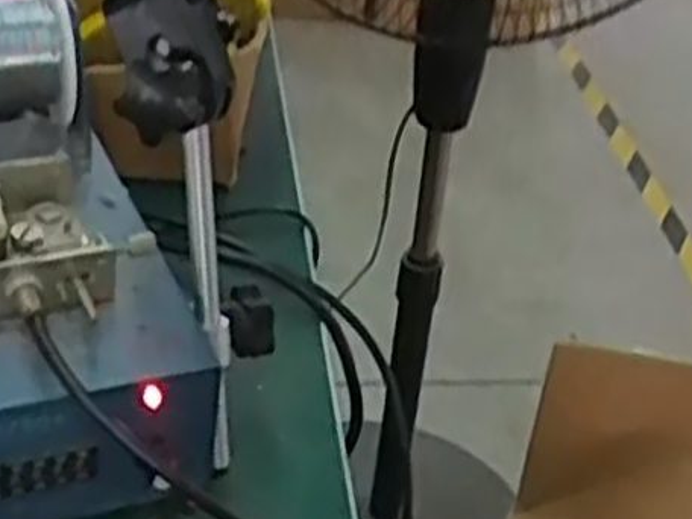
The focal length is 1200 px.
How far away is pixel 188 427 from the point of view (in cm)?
43.3

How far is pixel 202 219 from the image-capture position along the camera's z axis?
44.6 cm

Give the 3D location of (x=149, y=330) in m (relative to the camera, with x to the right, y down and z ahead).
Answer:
(-0.072, 0.026, 0.434)

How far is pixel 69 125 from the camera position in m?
0.520

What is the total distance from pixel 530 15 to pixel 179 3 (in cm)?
56.5

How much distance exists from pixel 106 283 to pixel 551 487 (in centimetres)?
78.7

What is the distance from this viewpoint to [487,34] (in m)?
0.982

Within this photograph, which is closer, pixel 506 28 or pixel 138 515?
pixel 138 515

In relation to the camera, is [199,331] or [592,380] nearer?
[199,331]

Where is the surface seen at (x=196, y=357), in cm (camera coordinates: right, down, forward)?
(-5.4, 3.5, 42.9)

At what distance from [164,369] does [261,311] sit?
0.061 m

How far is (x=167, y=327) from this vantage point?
438 mm

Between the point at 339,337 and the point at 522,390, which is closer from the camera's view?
the point at 339,337

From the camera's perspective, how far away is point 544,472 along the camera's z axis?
1130 mm

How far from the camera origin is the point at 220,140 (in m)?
0.623

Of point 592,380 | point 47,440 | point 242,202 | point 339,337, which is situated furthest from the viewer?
point 592,380

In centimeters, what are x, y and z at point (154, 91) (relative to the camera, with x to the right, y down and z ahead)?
(-6.8, -5.9, 42.4)

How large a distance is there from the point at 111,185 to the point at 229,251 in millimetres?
100

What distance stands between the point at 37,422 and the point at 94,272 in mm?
61

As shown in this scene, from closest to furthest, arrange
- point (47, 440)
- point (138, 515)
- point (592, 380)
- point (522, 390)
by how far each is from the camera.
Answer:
point (47, 440)
point (138, 515)
point (592, 380)
point (522, 390)

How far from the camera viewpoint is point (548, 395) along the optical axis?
109.5 centimetres

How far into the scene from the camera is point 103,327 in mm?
428
